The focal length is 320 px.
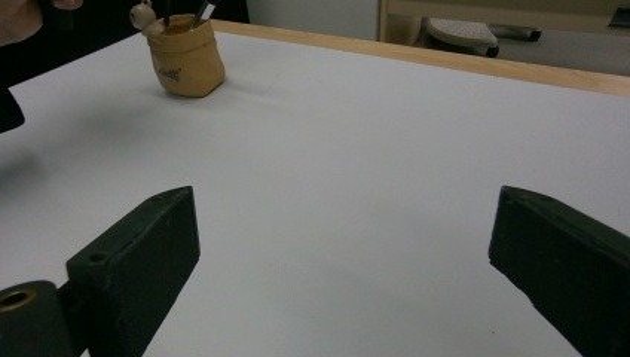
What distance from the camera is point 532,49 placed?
1730mm

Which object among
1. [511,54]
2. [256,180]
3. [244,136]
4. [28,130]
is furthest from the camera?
[511,54]

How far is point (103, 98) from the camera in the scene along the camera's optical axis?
419 millimetres

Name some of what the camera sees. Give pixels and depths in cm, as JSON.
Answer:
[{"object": "pot", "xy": [186, 58], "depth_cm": 36.4}]

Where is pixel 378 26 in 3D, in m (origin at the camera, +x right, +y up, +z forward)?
(0.291, 0.694, 1.469)

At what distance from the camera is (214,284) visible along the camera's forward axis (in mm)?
212

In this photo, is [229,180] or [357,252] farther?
[229,180]

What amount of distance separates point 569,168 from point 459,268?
14.3cm

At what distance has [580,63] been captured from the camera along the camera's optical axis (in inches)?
62.45

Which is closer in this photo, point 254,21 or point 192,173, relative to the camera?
point 192,173

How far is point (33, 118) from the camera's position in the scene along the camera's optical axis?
0.396 m

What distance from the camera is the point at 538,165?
0.266 m

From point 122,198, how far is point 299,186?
0.506ft

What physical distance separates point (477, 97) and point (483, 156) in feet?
0.334

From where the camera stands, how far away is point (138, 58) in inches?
20.11

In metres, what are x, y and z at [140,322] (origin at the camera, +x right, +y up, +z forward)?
(-0.036, -0.030, 0.066)

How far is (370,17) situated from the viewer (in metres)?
1.449

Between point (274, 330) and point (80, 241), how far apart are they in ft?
0.566
